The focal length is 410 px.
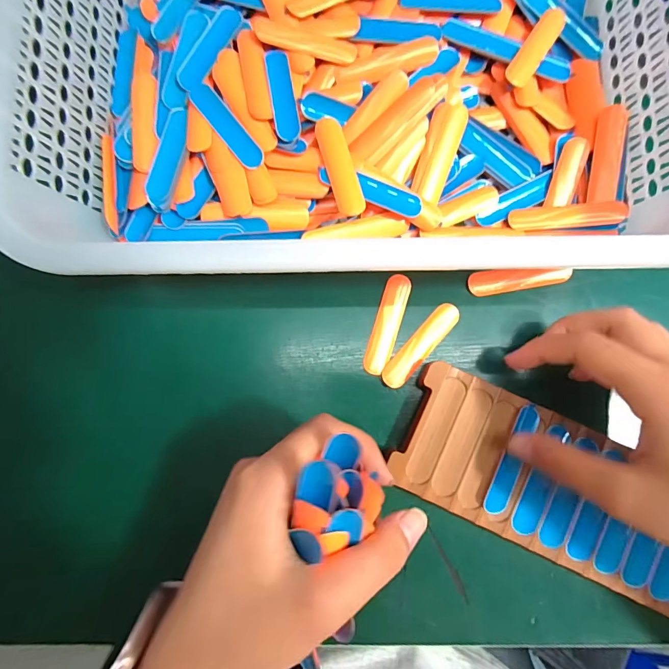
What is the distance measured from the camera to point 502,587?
23.7cm

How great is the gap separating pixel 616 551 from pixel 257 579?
0.20m

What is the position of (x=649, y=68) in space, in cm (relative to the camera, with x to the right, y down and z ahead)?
(17.8, -15.0, 22.9)

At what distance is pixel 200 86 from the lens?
248 mm

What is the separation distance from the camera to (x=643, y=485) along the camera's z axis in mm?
167

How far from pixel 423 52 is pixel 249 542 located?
281 mm

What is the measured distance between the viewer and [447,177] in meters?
0.25

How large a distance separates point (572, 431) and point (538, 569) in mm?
84

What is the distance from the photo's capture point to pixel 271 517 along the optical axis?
0.532 feet

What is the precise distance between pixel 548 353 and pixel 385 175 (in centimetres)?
13.7

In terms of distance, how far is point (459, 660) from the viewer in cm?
30.1

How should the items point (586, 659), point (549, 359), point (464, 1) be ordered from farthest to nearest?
point (586, 659), point (464, 1), point (549, 359)

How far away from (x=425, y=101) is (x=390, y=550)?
0.23m

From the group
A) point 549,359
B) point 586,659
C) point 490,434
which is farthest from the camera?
point 586,659

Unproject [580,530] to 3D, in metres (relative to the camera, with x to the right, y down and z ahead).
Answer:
(0.135, 0.107, 0.223)

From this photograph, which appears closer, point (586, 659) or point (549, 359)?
point (549, 359)

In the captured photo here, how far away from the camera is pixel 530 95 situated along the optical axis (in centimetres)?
25.4

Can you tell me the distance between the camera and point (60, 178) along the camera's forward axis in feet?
0.71

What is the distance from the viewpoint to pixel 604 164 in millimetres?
242

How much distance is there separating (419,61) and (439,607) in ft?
1.07

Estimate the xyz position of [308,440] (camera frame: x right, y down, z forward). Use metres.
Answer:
(-0.011, 0.045, 0.175)

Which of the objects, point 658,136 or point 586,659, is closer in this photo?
point 658,136

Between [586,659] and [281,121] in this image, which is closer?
[281,121]
